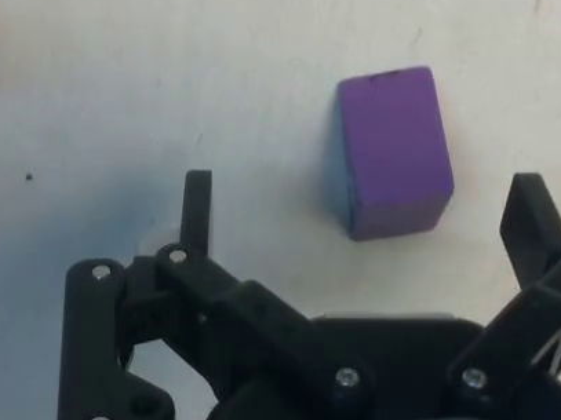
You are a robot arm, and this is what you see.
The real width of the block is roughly 3.0 centimeters.
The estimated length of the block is 5.5 centimeters.
